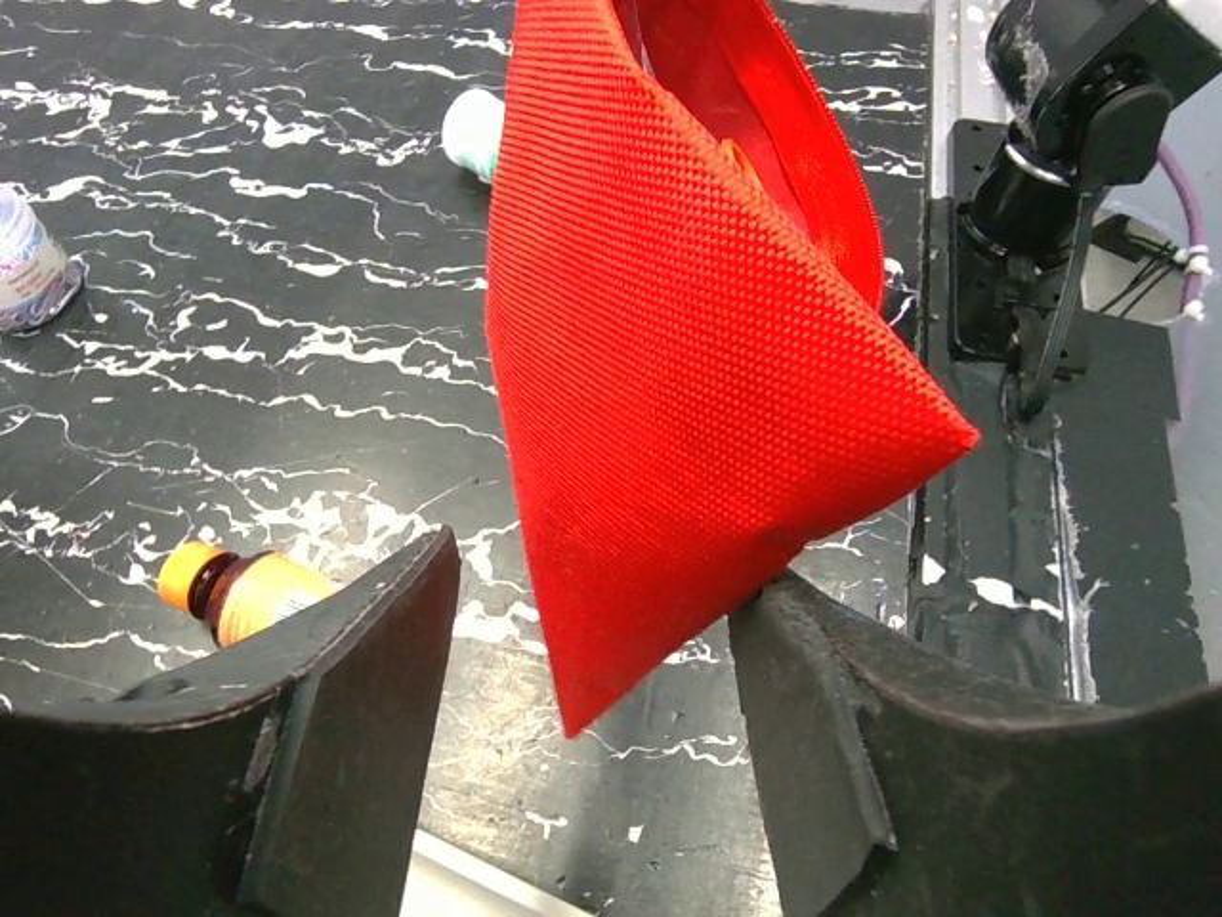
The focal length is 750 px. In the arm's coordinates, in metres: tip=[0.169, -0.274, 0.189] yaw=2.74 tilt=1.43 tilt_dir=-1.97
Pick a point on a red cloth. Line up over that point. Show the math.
Red cloth: at (715, 402)
Where the gripper would land: (587, 558)
Offset right in the image ≈ 0.017 m
Offset up in the image ≈ 0.000 m
Image right, in the arm's axes = (cos(yaw), sin(yaw)) = (cos(2.74), sin(2.74)) = (-0.920, 0.391)
Image up, in the arm's axes = (-sin(yaw), cos(yaw)) = (-0.391, -0.920)
Move = offset right × image right + offset up × image up = 0.017 × (-0.920, 0.391) + 0.000 × (-0.391, -0.920) = (-0.016, 0.007) m
Target = tip + move = (0.169, -0.274) + (-0.016, 0.007) = (0.153, -0.267) m
Distance to move = √((-0.016)² + 0.007²) = 0.017 m
Lined up already (within 0.02 m)? 0.017 < 0.02, so yes
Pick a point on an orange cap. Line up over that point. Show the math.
Orange cap: at (188, 558)
Where the gripper would land: (587, 558)
Offset right in the image ≈ -0.164 m
Offset up in the image ≈ 0.063 m
Image right, in the arm's axes = (cos(yaw), sin(yaw)) = (cos(2.74), sin(2.74)) = (-0.920, 0.391)
Image up, in the arm's axes = (-sin(yaw), cos(yaw)) = (-0.391, -0.920)
Move = offset right × image right + offset up × image up = -0.164 × (-0.920, 0.391) + 0.063 × (-0.391, -0.920) = (0.126, -0.122) m
Target = tip + move = (0.169, -0.274) + (0.126, -0.122) = (0.295, -0.396) m
Distance to move = √(0.126² + (-0.122)²) = 0.175 m
Lined up already (within 0.02 m)? 0.175 ≥ 0.02, so no
